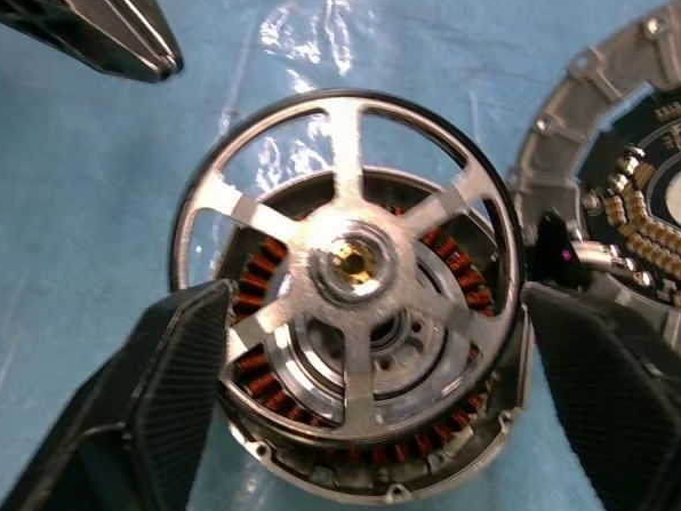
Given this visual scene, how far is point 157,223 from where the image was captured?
0.169m

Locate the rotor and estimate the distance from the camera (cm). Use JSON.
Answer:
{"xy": [349, 253], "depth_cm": 10.4}

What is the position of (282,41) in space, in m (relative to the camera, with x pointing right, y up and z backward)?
(-0.027, 0.100, -0.210)

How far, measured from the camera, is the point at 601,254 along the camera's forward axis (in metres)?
0.121

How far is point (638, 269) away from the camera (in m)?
0.116

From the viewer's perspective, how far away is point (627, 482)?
6.7cm

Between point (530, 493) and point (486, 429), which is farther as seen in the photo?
point (530, 493)

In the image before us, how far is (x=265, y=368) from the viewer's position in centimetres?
12.0

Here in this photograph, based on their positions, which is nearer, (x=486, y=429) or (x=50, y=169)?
(x=486, y=429)

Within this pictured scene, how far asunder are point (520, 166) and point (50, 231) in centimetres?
16.4

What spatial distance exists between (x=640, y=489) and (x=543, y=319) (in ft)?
0.110

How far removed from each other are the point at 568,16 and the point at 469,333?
21.0 centimetres

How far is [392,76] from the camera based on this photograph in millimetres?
208

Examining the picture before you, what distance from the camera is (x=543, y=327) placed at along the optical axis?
0.091 metres

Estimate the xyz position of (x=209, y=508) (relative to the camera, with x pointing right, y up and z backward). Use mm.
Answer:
(-39, -76, -134)

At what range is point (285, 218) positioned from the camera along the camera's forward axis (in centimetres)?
10.4

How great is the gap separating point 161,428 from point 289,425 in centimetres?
4.7

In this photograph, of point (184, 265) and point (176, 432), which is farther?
point (184, 265)
